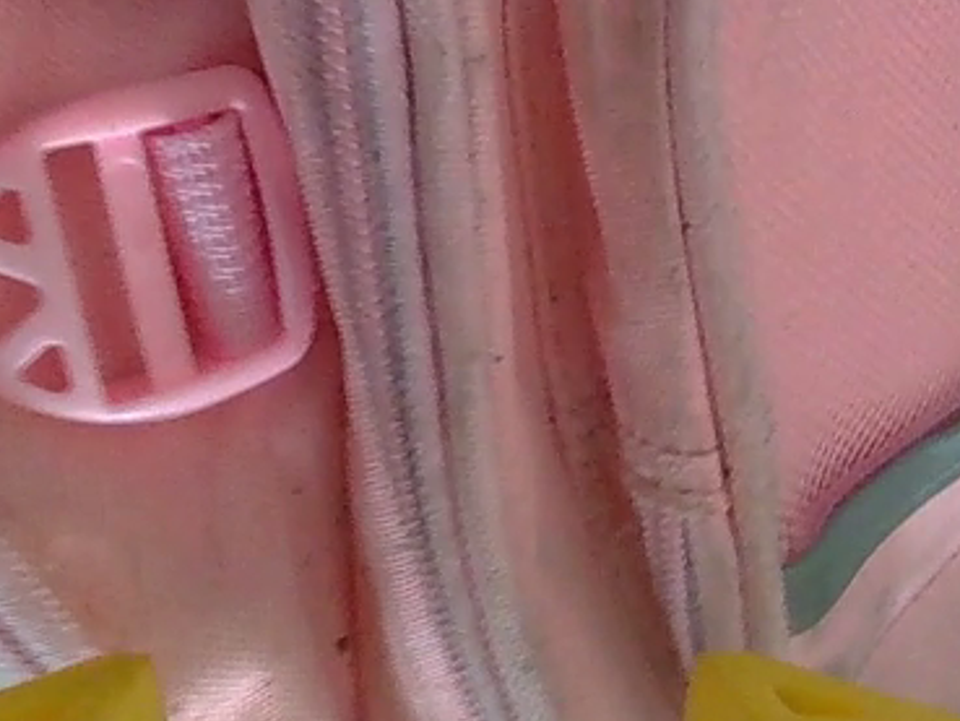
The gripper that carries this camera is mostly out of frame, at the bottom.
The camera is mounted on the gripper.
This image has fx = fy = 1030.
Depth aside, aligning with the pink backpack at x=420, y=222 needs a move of 0.1 cm to the left and 3.8 cm up.
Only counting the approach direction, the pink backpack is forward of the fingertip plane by 2.3 cm.
